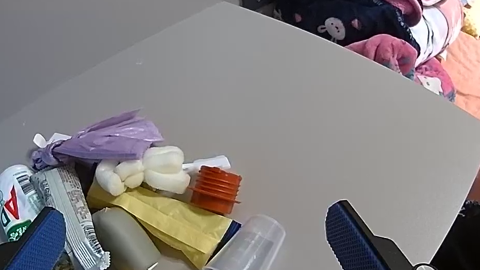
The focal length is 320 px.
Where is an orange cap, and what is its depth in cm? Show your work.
Location: (215, 186)
Edges: (193, 181), (236, 198)
Size in the image = √((236 - 193)² + (198 - 181)²) = 46 px
Physical size ≈ 3.7 cm
Distance from the camera = focal length × physical size / size in the image = 320 × 3.7 / 46 = 25.7 cm
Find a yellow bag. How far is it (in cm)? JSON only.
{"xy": [174, 218], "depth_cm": 23.8}
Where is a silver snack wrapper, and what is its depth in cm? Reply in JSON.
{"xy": [73, 214], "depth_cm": 22.5}
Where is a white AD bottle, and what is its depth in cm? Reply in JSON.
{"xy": [17, 202], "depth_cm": 26.6}
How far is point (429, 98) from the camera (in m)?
0.298
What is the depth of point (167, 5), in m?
0.509
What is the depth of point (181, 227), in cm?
23.3
